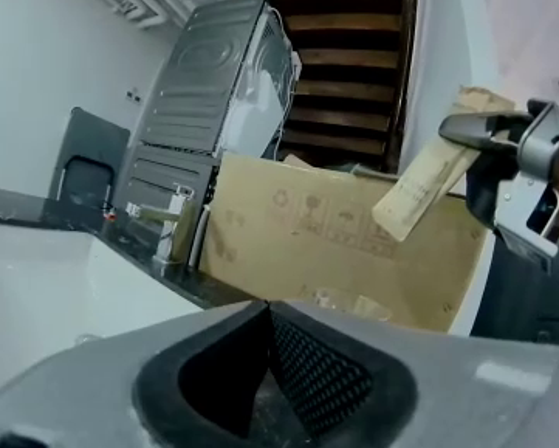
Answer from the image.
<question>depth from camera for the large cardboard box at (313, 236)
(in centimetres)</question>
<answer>40.7 centimetres.</answer>
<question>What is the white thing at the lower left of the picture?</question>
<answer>A sink basin</answer>
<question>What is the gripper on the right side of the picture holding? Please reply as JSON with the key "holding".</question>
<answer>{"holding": "a flat, tan, oblong object"}</answer>
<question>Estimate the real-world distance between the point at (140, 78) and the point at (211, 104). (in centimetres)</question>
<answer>210.6 centimetres.</answer>
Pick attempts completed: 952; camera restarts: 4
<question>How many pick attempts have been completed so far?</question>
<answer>So far, 952 pick attempts have been completed.</answer>
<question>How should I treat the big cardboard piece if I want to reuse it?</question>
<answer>Keep it dry and lift it with support on both sides so it doesn't bend or tear.</answer>
